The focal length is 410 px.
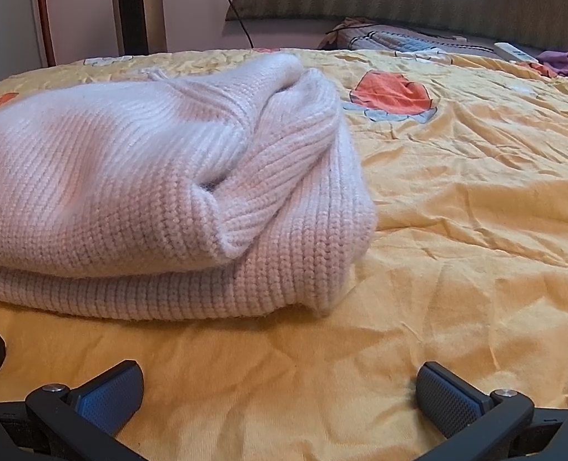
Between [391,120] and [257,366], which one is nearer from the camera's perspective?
[257,366]

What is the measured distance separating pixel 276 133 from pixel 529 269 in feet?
0.46

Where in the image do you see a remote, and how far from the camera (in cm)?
(514, 52), 96.8 cm

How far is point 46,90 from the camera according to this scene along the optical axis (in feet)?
1.77

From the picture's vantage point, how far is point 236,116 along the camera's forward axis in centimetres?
19.2

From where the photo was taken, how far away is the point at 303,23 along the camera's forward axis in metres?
1.34

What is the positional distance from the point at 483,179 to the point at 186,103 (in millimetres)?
201

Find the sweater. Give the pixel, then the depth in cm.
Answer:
(131, 197), 13.4 cm

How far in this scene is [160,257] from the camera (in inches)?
5.28

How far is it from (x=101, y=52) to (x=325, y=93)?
1514 mm

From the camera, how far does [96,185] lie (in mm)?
146

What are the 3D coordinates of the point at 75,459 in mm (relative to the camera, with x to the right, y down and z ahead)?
(-39, 42, 62)

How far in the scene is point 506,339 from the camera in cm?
14.8

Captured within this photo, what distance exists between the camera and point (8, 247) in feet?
0.47

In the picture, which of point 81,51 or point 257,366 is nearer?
point 257,366

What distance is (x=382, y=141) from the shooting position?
0.32 metres

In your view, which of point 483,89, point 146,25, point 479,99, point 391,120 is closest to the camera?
point 391,120

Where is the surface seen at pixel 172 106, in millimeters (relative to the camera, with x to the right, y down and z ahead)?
(-59, -68, 212)
